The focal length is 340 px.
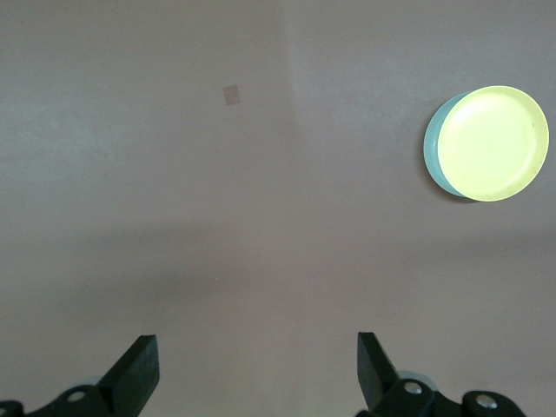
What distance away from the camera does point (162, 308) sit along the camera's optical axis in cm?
60.8

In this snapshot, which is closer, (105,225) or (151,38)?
(151,38)

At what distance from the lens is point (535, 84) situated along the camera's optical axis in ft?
1.84

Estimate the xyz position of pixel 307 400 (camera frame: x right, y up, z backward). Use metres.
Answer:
(0.051, -0.365, -0.647)

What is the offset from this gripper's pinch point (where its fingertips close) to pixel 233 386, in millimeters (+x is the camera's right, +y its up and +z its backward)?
(-80, -269, -473)

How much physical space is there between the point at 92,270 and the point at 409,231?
0.57 metres

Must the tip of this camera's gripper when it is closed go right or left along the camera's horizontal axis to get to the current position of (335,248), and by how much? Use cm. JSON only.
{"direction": "right", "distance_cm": 10.8}

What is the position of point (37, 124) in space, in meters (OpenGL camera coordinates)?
(-0.401, 0.145, -0.551)

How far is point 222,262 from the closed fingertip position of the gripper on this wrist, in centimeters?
44.3

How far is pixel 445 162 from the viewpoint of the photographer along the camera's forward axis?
1.844 feet

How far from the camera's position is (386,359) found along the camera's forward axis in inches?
4.80

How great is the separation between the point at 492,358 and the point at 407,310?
0.20 m

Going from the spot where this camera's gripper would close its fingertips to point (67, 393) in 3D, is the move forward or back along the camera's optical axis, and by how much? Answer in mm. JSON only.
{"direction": "back", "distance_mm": 61}

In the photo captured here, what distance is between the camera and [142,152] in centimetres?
56.2

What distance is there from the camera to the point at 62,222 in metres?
0.58

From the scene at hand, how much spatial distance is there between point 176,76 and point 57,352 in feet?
1.78

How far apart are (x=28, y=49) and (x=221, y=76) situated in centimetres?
30.8

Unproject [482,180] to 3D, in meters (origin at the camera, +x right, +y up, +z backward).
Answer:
(0.344, 0.054, -0.569)

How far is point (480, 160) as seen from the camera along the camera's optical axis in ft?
1.85

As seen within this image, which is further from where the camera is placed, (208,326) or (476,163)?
(208,326)

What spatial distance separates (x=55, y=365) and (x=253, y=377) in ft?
1.21

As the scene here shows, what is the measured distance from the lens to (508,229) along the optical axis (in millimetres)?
602

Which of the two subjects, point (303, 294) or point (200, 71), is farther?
point (303, 294)

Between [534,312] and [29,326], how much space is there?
935mm

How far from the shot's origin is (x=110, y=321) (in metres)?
0.61
